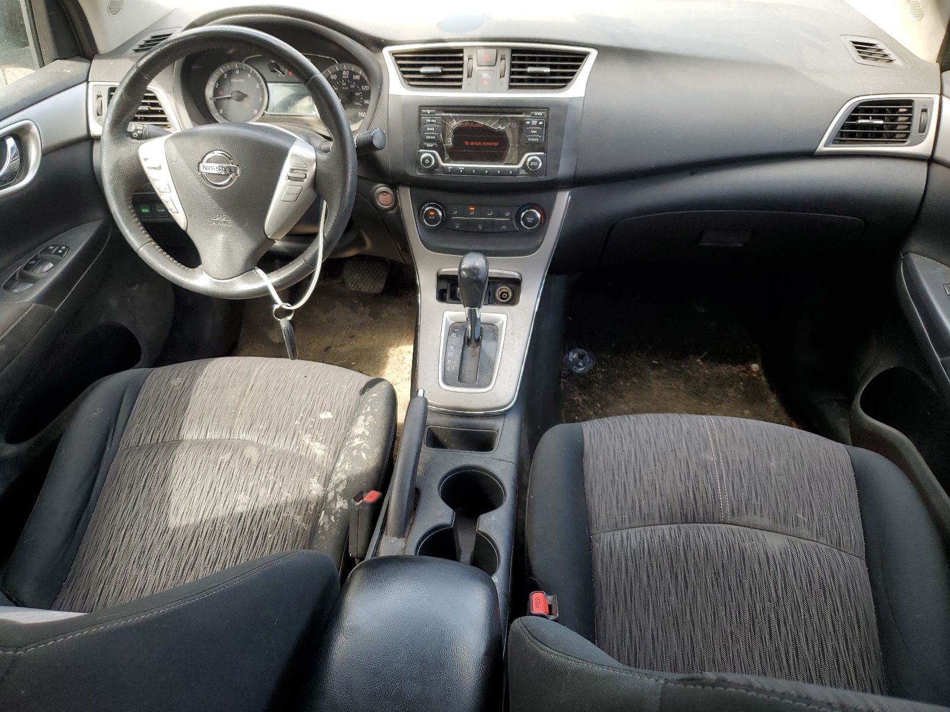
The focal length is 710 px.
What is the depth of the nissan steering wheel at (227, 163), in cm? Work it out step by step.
Edges: (227, 25), (229, 299)
Real size ~ 39.7 cm
Size in pixels = sqrt((229 - 227)**2 + (299 - 25)**2) = 274 px
Distance = focal length * real size / size in pixels = 710 * 39.7 / 274 = 102.9 cm
